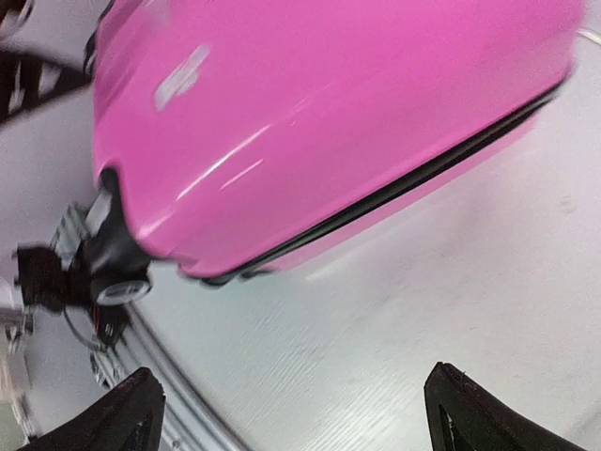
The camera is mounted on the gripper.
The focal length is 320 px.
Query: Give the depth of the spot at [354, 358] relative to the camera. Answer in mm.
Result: 300 mm
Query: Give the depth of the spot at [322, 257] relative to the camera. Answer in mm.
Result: 338 mm
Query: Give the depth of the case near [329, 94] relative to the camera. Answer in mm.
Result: 134 mm
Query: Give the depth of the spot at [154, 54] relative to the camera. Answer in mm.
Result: 185 mm
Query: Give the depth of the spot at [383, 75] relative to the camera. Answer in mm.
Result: 130 mm
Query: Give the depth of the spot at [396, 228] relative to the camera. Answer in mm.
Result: 316 mm
